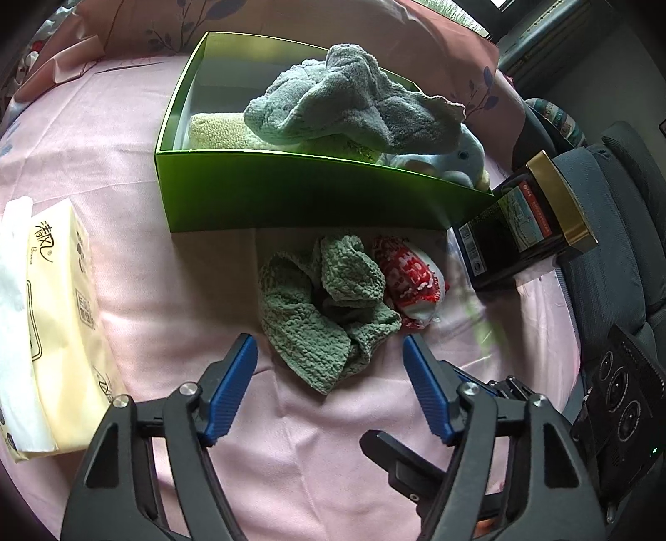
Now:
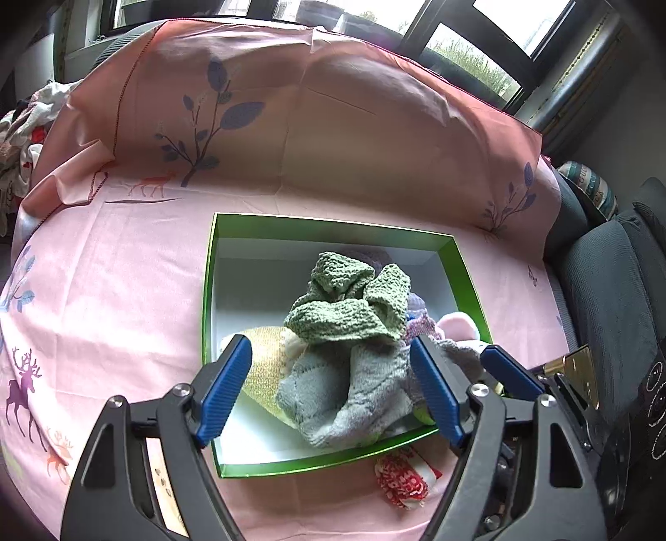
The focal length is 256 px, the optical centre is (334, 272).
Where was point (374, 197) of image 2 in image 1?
hidden
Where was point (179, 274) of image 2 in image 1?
[159, 97]
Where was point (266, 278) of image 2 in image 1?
[240, 96]
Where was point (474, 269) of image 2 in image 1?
hidden
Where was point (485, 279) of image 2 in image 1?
hidden
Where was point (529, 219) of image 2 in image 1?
[493, 121]
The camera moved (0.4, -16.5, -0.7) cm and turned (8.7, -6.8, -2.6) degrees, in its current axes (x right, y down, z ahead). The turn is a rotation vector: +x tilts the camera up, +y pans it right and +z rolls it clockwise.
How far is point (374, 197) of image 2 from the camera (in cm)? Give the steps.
Match in image 1: hidden, so can't triangulate
Depth by eye ≈ 40.5 cm
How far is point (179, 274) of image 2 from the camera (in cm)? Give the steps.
Match in image 1: (159, 97)
Lens distortion: too large to triangulate
Depth by eye ≈ 22.5 cm
